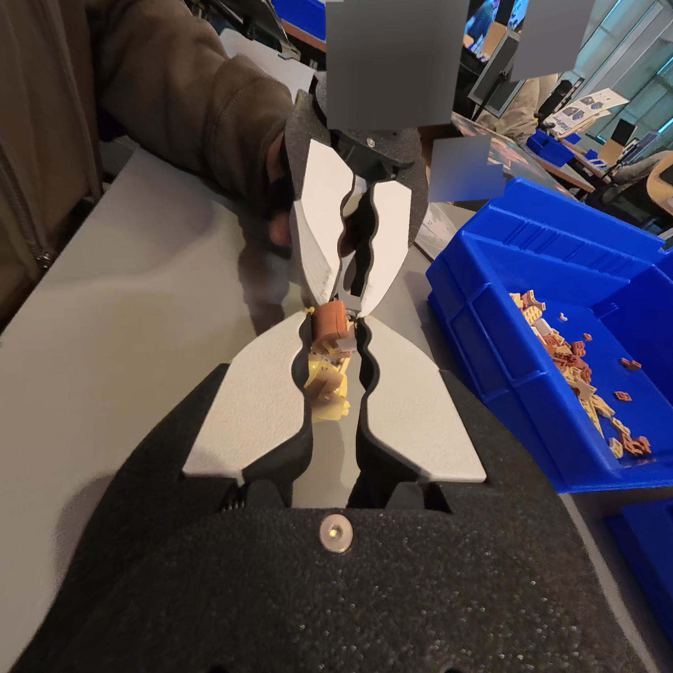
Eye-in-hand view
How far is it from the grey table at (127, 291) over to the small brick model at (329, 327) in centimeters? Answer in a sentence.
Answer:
The segment joining the grey table at (127, 291) and the small brick model at (329, 327) has a length of 15.1 cm.
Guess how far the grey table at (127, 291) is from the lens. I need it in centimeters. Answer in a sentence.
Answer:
The distance between the lens and the grey table at (127, 291) is 18.7 cm.
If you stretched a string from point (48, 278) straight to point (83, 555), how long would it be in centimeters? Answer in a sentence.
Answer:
Point (48, 278) and point (83, 555) sit about 19.4 cm from each other.
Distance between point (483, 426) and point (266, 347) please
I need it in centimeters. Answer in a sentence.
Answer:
Going straight from point (483, 426) to point (266, 347) covers 7.3 cm.
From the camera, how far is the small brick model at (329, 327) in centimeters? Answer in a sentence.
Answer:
Along the camera's viewing axis, the small brick model at (329, 327) is 12.5 cm out.
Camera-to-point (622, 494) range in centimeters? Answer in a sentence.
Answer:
From where the picture was taken, point (622, 494) is about 24.6 cm away.
